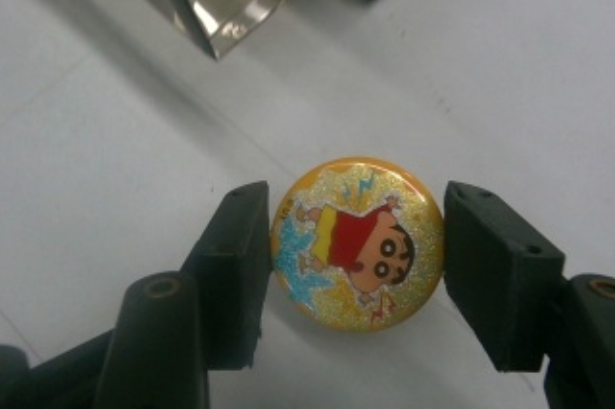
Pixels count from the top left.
(1) Could you tell me the width of the round badge seen at 356,237, in centimeters? Roughly is fine.
Solution: 4 centimeters.
